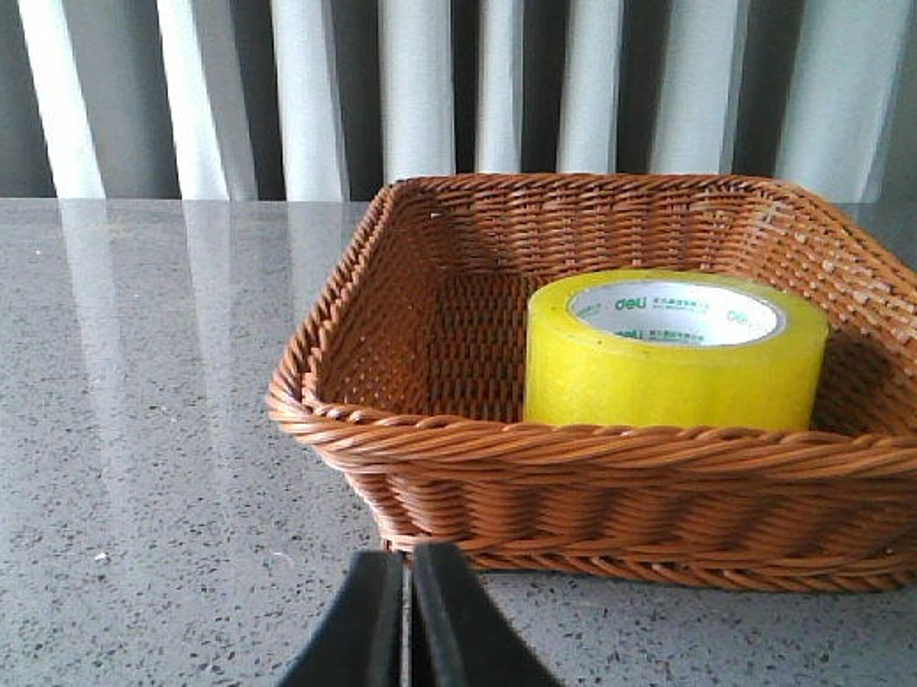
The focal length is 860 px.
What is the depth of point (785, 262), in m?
0.46
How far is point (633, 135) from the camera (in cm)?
73.4
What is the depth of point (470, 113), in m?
0.73
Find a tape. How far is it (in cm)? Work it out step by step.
Position in the image: (640, 345)
Endpoints: (527, 345), (822, 350)
Apparent size = sqrt((822 - 527)^2 + (350 - 345)^2) = 295 px
Actual size: about 10.6 cm
Depth = focal length * actual size / apparent size = 860 * 10.6 / 295 = 30.9 cm
